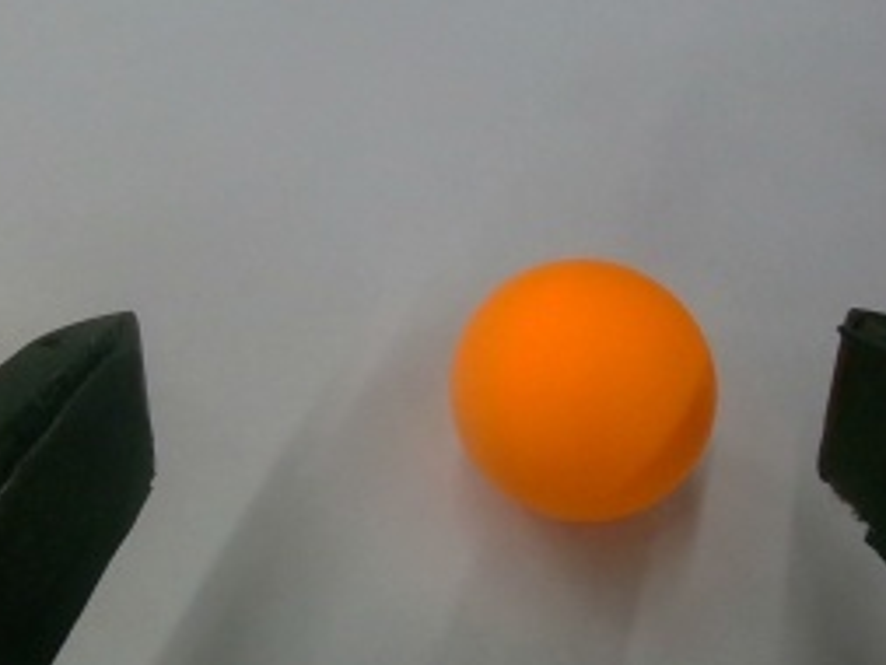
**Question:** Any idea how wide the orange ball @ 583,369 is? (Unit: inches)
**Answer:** 1.5 in.

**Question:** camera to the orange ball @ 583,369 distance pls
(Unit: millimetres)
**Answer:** 102 mm.

